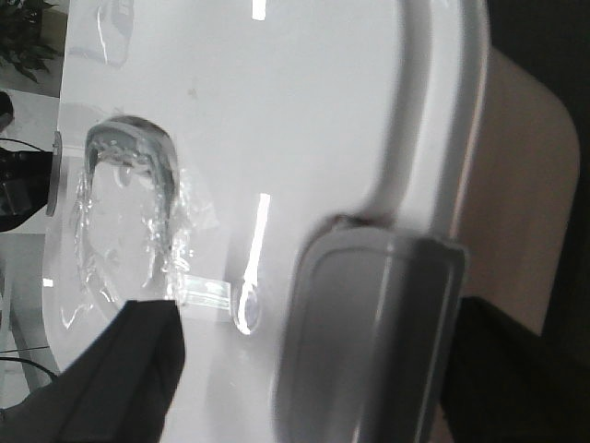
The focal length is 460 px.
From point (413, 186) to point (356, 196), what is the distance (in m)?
0.014

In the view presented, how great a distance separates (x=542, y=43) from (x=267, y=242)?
0.550 feet

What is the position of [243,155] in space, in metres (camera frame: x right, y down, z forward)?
(-0.017, -0.017, 0.155)

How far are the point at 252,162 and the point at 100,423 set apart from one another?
0.318 feet

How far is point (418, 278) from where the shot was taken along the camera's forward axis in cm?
9.4

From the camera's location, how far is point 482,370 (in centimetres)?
8.2

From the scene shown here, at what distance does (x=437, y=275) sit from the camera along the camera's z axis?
0.093m

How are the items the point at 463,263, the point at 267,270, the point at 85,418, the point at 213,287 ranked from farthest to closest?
the point at 213,287 > the point at 267,270 > the point at 463,263 > the point at 85,418

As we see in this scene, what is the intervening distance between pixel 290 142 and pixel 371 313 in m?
0.060

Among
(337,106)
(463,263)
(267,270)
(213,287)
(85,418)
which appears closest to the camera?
(85,418)

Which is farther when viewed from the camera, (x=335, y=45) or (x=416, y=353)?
(x=335, y=45)

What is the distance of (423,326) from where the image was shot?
0.086 m

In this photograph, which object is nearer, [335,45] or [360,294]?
[360,294]

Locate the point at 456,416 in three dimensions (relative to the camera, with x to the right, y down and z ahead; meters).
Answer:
(0.030, 0.039, 0.085)

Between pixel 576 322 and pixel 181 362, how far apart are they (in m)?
0.169

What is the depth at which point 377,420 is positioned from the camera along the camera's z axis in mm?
88

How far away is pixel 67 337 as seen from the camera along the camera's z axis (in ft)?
0.903

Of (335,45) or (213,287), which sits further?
(213,287)

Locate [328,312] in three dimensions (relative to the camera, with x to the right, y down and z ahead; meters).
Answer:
(0.008, 0.026, 0.109)

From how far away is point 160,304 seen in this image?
0.096 m

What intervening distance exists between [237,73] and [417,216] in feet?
0.293

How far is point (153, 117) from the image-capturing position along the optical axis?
0.722 ft

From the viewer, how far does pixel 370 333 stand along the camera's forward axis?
91mm
